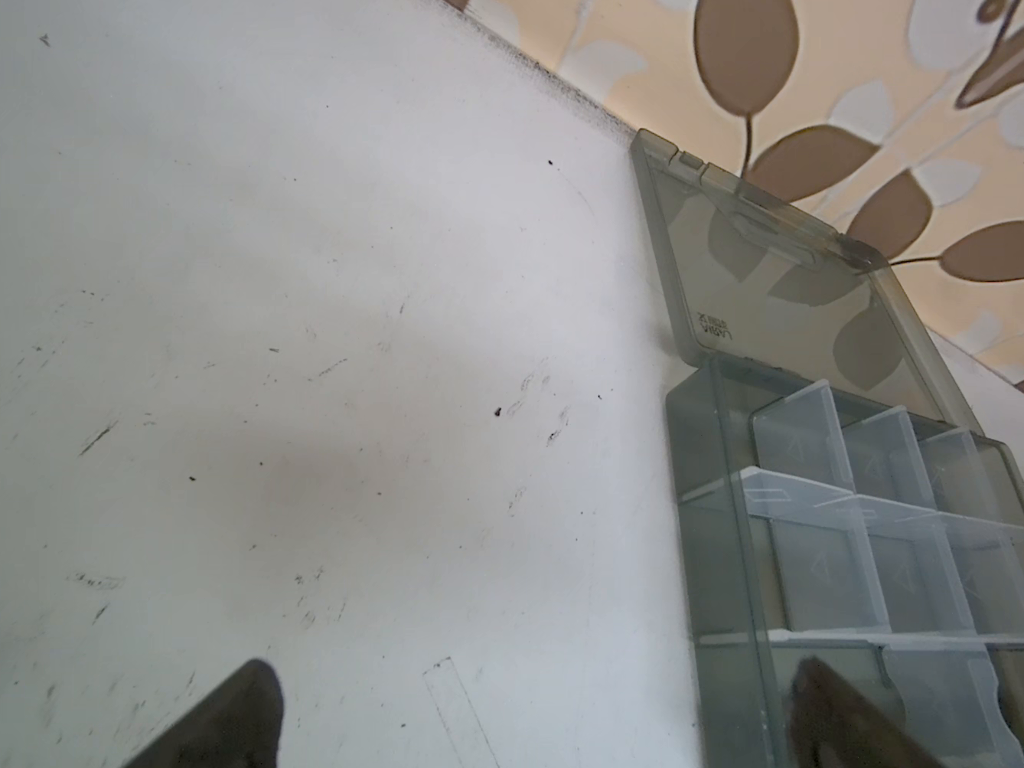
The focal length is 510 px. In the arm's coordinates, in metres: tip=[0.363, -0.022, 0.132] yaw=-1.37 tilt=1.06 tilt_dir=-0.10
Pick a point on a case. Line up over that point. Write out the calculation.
Case: at (720, 575)
Where the gripper would land: (383, 698)
Gap right in the image ~ 0.142 m
Gap up in the image ~ 0.048 m
Image right, in the arm's axes = (cos(yaw), sin(yaw)) = (cos(-1.37), sin(-1.37)) = (0.199, -0.980)
Image up, in the arm's axes = (-sin(yaw), cos(yaw)) = (0.980, 0.199)
Move = gap right * image right + gap up * image up = 0.142 * (0.199, -0.980) + 0.048 * (0.980, 0.199) = (0.075, -0.130) m
New position = tip + move = (0.363, -0.022) + (0.075, -0.130) = (0.438, -0.152) m
Length of the move = sqrt(0.075**2 + (-0.130)**2) = 0.150 m
Lined up already (within 0.02 m)? 0.150 >= 0.02, so no
